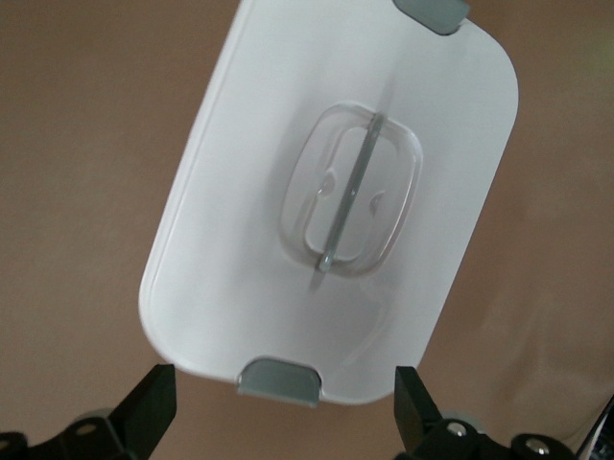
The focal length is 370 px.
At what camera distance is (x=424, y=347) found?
0.32 m

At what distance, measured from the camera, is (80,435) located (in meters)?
0.10

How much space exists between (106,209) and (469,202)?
326 millimetres

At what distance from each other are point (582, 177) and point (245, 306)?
1.749 feet

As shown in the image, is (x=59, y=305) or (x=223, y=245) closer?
(x=223, y=245)

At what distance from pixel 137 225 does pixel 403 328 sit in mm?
261

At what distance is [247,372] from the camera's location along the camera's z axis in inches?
10.69

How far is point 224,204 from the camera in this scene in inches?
9.95

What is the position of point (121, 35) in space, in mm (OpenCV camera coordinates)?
(-169, -178, 330)

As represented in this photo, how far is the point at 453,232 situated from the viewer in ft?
1.02

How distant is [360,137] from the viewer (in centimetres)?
27.7

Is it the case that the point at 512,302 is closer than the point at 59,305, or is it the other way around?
the point at 59,305

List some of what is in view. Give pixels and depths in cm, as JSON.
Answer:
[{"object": "grey clip", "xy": [279, 380], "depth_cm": 27.7}, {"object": "lid", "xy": [241, 212], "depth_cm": 25.7}, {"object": "handle", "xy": [350, 201], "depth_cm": 28.2}]

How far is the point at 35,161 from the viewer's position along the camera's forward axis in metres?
0.32

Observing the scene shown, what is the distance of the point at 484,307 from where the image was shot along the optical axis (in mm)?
521

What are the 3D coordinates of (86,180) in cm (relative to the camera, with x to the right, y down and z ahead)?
(-20.4, -4.9, 33.7)

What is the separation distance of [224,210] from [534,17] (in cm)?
47.2

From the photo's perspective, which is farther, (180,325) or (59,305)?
(59,305)
